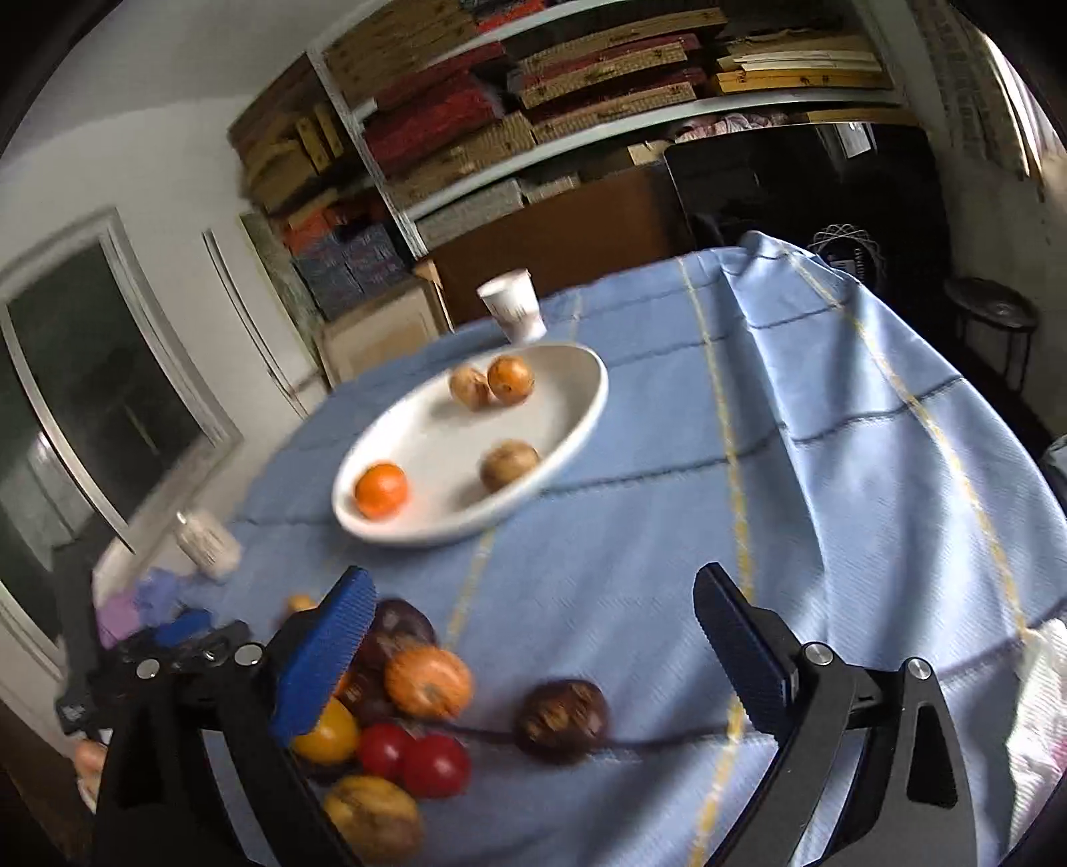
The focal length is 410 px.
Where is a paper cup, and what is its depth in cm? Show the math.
Location: (514, 311)
Opposite edges: (493, 318), (537, 300)
Size in the image = √((537 − 493)² + (318 − 300)²) = 48 px
Physical size ≈ 6.3 cm
Distance = focal length × physical size / size in the image = 410 × 6.3 / 48 = 53.8 cm
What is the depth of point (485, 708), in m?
0.173
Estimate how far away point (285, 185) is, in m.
1.211
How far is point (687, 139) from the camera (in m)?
0.944
